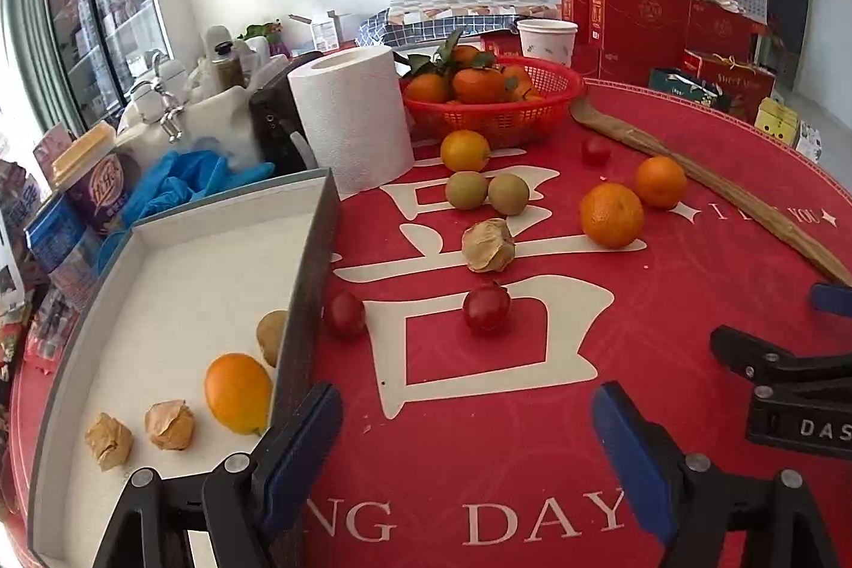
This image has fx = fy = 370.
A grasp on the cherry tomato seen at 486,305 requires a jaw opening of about 22 millimetres.
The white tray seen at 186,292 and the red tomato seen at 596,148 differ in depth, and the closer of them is the white tray.
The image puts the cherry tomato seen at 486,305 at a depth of 163 millimetres.
